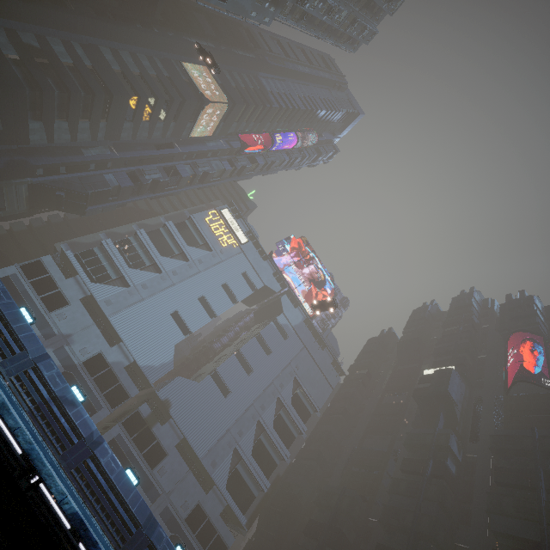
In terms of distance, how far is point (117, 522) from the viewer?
15164mm

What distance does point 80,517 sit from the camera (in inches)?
161

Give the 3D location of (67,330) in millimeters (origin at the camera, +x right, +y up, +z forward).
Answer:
(-28678, -7659, 38000)

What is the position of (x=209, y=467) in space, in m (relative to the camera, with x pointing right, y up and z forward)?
(-10.00, -29.20, 41.81)

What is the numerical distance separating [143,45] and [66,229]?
36.9 meters

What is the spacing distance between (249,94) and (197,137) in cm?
1526

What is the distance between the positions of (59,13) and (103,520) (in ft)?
172

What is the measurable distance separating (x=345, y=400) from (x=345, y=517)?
27271mm

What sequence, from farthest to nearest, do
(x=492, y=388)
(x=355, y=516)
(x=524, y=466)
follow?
(x=492, y=388), (x=355, y=516), (x=524, y=466)

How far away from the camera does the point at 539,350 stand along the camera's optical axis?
1901 inches

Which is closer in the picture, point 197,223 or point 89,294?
point 89,294

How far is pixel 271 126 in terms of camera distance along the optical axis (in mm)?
70875

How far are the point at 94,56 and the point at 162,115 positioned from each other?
11.0m

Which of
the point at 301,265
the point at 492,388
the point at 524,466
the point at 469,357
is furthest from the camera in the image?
the point at 301,265

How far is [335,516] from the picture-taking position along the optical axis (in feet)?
130

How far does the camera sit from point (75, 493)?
692 centimetres

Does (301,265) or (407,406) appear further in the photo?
(301,265)

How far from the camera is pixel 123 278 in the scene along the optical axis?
4562 cm

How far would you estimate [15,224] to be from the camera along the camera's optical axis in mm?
51281

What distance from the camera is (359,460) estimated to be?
4972cm

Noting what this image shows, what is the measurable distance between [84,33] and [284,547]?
3179 inches

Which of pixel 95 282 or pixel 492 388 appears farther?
pixel 492 388

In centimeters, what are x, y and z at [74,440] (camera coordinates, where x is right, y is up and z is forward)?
(-1125, -928, 1542)
